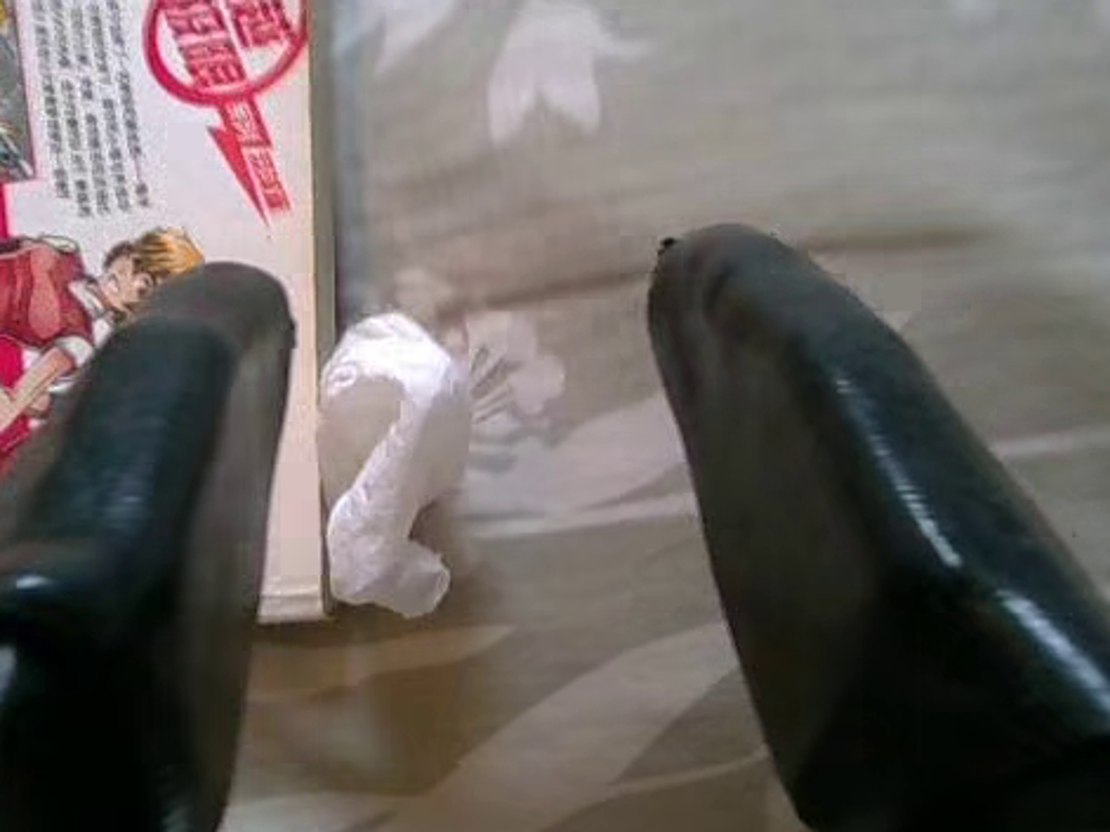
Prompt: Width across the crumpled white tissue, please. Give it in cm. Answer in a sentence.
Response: The crumpled white tissue is approximately 3 centimetres in width.

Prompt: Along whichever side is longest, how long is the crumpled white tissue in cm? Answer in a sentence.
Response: The length of the crumpled white tissue is about 5 centimetres.

